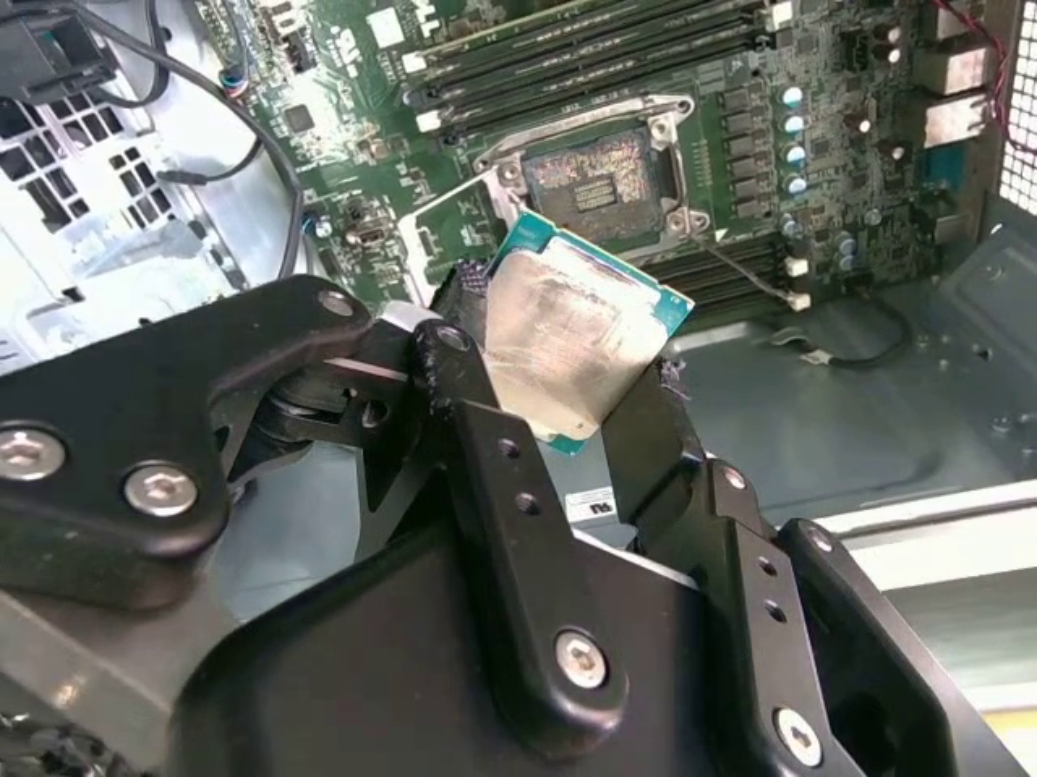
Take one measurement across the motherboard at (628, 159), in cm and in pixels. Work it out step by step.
Physical size: about 30.5 cm
Edges: (294, 159), (963, 159)
Apparent size = 963 - 294 = 669 px
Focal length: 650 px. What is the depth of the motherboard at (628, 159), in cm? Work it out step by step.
Depth = focal length * physical size / apparent size = 650 * 30.5 / 669 = 29.6 cm
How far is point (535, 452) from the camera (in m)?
0.090
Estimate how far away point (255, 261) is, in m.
0.349
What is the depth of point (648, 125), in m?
0.284
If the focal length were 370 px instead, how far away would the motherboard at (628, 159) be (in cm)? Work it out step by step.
Depth = focal length * physical size / apparent size = 370 * 30.5 / 669 = 16.9 cm
